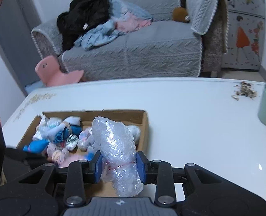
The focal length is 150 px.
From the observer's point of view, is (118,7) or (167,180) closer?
(167,180)

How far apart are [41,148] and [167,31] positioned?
3.328 ft

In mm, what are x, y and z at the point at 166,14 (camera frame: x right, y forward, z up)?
(291, 1151, 802)

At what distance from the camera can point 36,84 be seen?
1.645m

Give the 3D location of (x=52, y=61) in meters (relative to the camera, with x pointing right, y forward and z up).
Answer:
(-0.595, 1.039, 0.361)

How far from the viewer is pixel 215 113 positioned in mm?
314

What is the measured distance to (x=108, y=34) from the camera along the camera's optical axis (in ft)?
3.441

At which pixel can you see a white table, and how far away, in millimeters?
[193,127], 302 millimeters

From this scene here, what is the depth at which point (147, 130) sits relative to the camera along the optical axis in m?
0.296

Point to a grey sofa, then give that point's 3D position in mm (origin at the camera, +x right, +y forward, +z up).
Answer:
(142,54), at (61, 993, 348)

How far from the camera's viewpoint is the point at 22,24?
1.180 m

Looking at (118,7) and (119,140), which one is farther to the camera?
(118,7)

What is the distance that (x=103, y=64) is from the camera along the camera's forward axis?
3.531 ft

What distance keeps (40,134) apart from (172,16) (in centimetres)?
129.6

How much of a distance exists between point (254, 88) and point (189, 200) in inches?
16.99

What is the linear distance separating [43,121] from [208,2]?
980mm

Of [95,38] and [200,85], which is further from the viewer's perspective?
[95,38]

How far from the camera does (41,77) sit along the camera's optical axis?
933 millimetres

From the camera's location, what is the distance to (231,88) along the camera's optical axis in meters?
0.357
